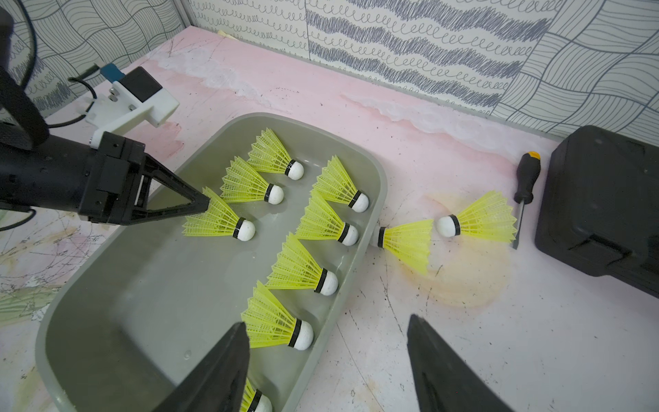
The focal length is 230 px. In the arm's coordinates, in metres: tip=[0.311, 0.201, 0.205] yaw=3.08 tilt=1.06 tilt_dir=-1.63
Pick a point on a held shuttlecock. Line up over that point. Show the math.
Held shuttlecock: pixel (220, 222)
Spot straight below the gripper: (327, 356)
Error right in the picture: about -0.134 m
Error up in the picture: about 0.131 m
Picture right, in the arm's axes = (cos(yaw), sin(yaw)) = (cos(3.08), sin(3.08)) = (-0.998, 0.062)
Picture up, in the arm's axes = (-sin(yaw), cos(yaw)) = (-0.062, -0.998)
Move = error right * picture right + error up * picture up = -0.134 * (-0.998, 0.062) + 0.131 * (-0.062, -0.998) = (0.126, -0.139) m
Goal = tip + move = (0.311, 0.201) + (0.126, -0.139) = (0.437, 0.062) m
Length of the move = sqrt(0.126^2 + (-0.139)^2) = 0.188 m
Lined up before moving (within 0.02 m)? 0.188 >= 0.02, so no
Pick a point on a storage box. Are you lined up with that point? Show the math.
Storage box: pixel (124, 303)
Spot straight below the gripper: (327, 356)
Error right in the picture: about -0.242 m
Error up in the picture: about 0.048 m
Picture right, in the arm's axes = (cos(yaw), sin(yaw)) = (cos(3.08), sin(3.08)) = (-0.998, 0.062)
Picture up, in the arm's axes = (-sin(yaw), cos(yaw)) = (-0.062, -0.998)
Move = error right * picture right + error up * picture up = -0.242 * (-0.998, 0.062) + 0.048 * (-0.062, -0.998) = (0.239, -0.063) m
Goal = tip + move = (0.311, 0.201) + (0.239, -0.063) = (0.550, 0.138) m
Length of the move = sqrt(0.239^2 + (-0.063)^2) = 0.247 m
Lined up (within 0.02 m)? 0.247 >= 0.02, so no
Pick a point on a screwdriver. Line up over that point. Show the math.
Screwdriver: pixel (527, 174)
Spot straight below the gripper: (327, 356)
Error right in the picture: about 0.291 m
Error up in the picture: about 0.210 m
Picture right, in the arm's axes = (cos(yaw), sin(yaw)) = (cos(3.08), sin(3.08)) = (-0.998, 0.062)
Picture up, in the arm's axes = (-sin(yaw), cos(yaw)) = (-0.062, -0.998)
Move = error right * picture right + error up * picture up = 0.291 * (-0.998, 0.062) + 0.210 * (-0.062, -0.998) = (-0.303, -0.192) m
Goal = tip + move = (0.311, 0.201) + (-0.303, -0.192) = (0.008, 0.009) m
Length of the move = sqrt((-0.303)^2 + (-0.192)^2) = 0.359 m
Lined up before moving (within 0.02 m)? 0.359 >= 0.02, so no
